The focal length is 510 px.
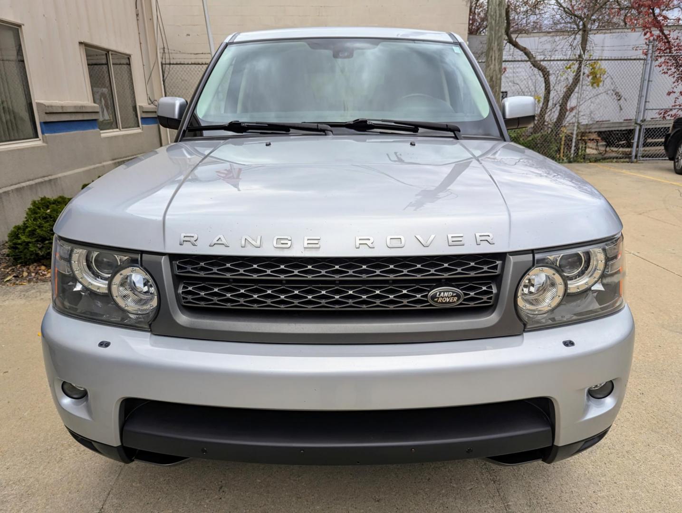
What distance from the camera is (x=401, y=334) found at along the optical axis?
1587 mm

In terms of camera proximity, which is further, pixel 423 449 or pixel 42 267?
pixel 42 267

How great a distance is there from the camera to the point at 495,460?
1.79 meters

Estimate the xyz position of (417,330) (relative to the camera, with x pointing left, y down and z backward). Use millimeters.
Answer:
(-234, 229, -1587)

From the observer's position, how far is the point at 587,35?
12.5 meters

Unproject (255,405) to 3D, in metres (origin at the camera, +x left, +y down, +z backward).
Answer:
(0.26, 0.45, -1.55)

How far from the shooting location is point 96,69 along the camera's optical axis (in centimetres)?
864

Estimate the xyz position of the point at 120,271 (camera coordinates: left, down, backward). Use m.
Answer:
(0.71, 0.05, -1.64)

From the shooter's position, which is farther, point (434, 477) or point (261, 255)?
point (434, 477)

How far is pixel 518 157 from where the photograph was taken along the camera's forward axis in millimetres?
2254

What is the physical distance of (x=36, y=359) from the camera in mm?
3260

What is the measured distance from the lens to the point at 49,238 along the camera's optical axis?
5.05 m

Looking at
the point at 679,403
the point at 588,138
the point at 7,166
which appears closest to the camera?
the point at 679,403

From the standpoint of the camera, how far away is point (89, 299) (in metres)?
1.70

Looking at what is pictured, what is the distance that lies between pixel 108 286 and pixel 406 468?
56.8 inches

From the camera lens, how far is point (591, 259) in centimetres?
168

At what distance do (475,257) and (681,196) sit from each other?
26.9ft

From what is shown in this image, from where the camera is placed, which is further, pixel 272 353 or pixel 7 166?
pixel 7 166

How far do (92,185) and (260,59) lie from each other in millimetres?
1389

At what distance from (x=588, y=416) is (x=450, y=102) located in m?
1.81

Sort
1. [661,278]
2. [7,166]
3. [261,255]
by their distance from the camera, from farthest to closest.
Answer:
[7,166] → [661,278] → [261,255]

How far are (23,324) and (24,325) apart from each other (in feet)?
0.10

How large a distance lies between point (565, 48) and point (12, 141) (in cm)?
1243
